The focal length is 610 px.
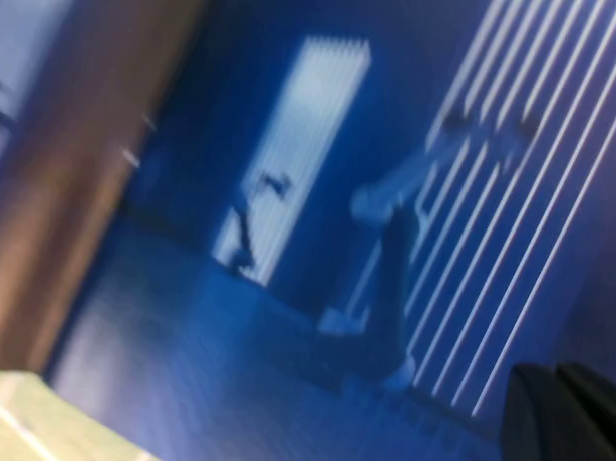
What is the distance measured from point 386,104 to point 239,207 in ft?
0.162

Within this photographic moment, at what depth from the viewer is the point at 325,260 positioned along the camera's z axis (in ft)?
0.548

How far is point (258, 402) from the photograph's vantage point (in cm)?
17.2

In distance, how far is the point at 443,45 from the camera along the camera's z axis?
16.2 cm

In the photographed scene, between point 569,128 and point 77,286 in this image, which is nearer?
point 569,128

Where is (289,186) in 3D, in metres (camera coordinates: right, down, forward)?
(-0.005, -0.012, 0.169)

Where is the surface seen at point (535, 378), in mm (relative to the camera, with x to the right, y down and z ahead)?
(40, 26, 106)

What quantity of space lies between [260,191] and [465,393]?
7.7cm

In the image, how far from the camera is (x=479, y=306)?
15.7 centimetres

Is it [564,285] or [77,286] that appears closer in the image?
[564,285]

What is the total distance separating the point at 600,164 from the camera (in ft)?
0.496

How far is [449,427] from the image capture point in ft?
0.510

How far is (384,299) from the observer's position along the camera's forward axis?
163 millimetres

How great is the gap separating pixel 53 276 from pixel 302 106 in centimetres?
9.0

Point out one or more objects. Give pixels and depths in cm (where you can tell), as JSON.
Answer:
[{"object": "blue page", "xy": [320, 192], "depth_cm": 16.7}, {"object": "brown band", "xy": [99, 151]}]

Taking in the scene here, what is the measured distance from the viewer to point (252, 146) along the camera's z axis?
171 mm

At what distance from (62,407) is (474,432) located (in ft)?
0.397
